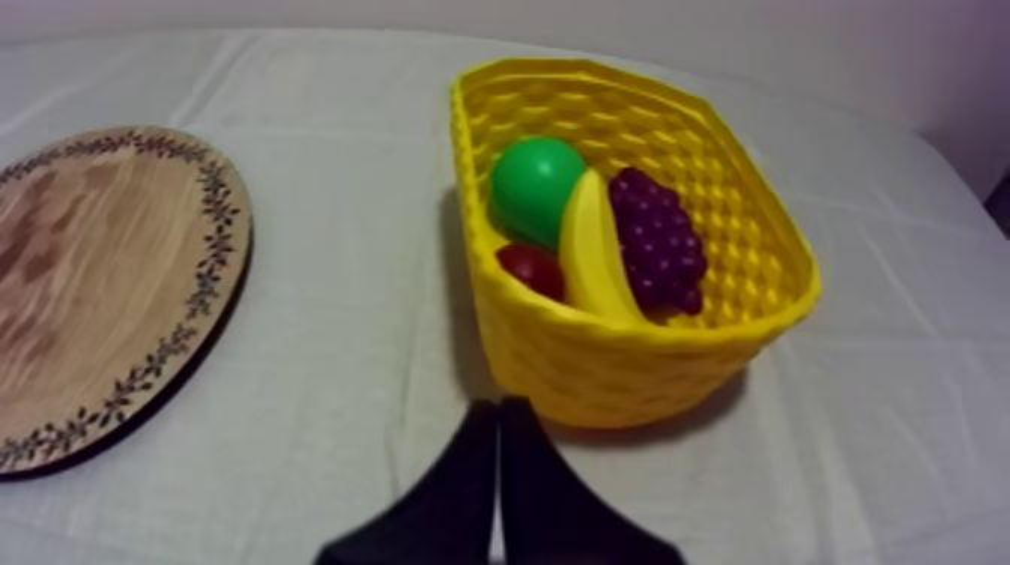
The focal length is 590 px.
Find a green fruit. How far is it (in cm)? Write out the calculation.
Pixel: (538, 172)
Edges: (517, 231), (550, 138)
Apparent span = √((550 - 517)² + (231 - 138)²) = 99 px
Physical span ≈ 6.3 cm
Distance = focal length · physical span / apparent span = 590 · 6.3 / 99 = 37.5 cm
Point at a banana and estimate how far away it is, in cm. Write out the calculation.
Pixel: (601, 296)
Edges: (561, 263), (618, 246)
Apparent span = √((618 - 561)² + (263 - 246)²) = 59 px
Physical span ≈ 3.4 cm
Distance = focal length · physical span / apparent span = 590 · 3.4 / 59 = 34.0 cm
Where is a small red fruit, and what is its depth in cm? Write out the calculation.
Pixel: (528, 262)
Edges: (504, 247), (564, 287)
Apparent span = √((564 - 504)² + (287 - 247)²) = 72 px
Physical span ≈ 4.0 cm
Distance = focal length · physical span / apparent span = 590 · 4.0 / 72 = 32.8 cm
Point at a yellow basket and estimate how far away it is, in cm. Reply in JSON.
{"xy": [604, 373], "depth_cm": 23.8}
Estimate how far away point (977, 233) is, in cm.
53.2
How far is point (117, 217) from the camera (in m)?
0.335
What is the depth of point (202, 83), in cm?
45.8
